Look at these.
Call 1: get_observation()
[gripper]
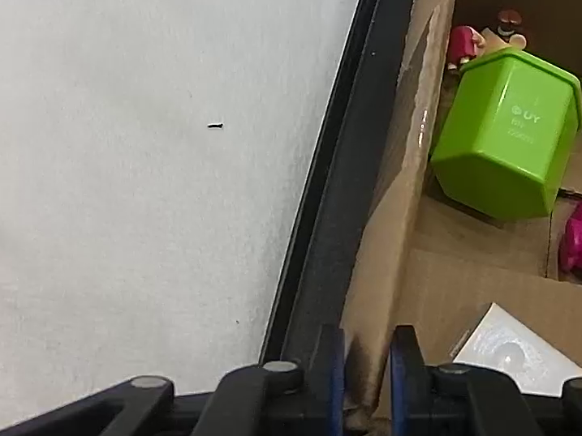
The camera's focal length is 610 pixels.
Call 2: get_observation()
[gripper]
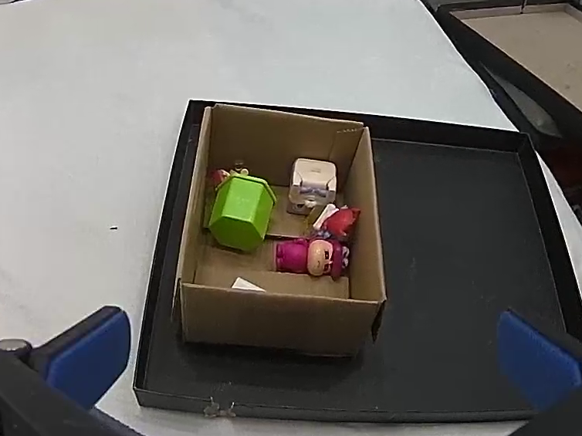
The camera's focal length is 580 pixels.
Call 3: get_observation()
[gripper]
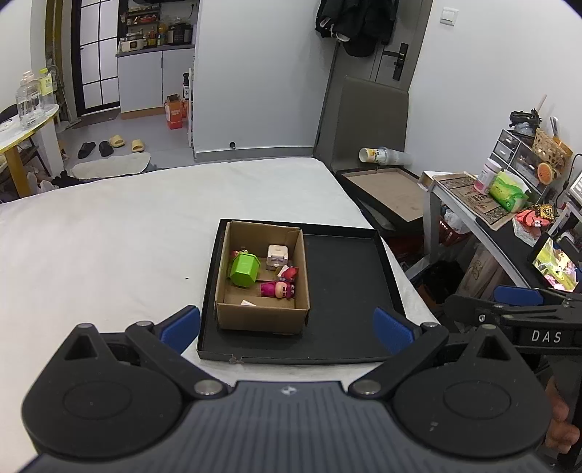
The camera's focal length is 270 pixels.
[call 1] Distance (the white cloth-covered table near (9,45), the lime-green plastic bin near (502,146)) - 26.1 cm
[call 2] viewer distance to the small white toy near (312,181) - 55.0 cm
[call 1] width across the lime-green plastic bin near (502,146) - 4.9 cm
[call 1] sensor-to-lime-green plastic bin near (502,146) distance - 21.3 cm
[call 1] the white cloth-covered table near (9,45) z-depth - 28.2 cm
